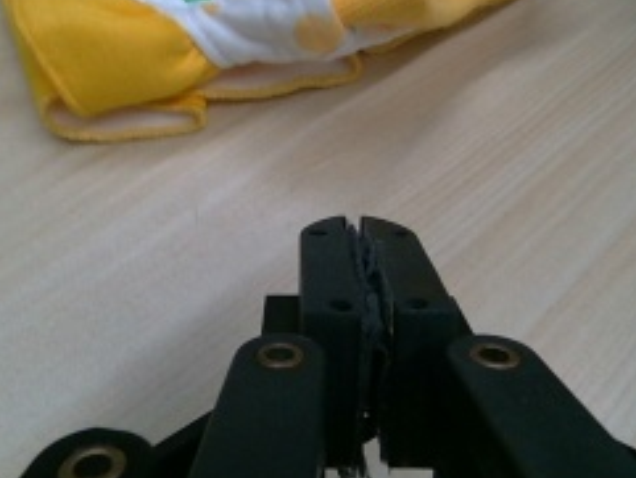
Operator: What distance separates the spot at pixel 154,88 from the camera?
Robot: Around 16.1 centimeters.
Operator: What distance separates the spot at pixel 149,167 from the camera?
Robot: Around 16.2 centimeters.
Operator: What distance separates the spot at pixel 14,466 from the camera?
Robot: Around 11.9 centimeters.
Operator: What distance separates the spot at pixel 460,273 from the camera?
Robot: Around 16.3 centimeters.
Operator: What distance separates the spot at pixel 428,194 from the camera?
Robot: Around 17.5 centimeters.
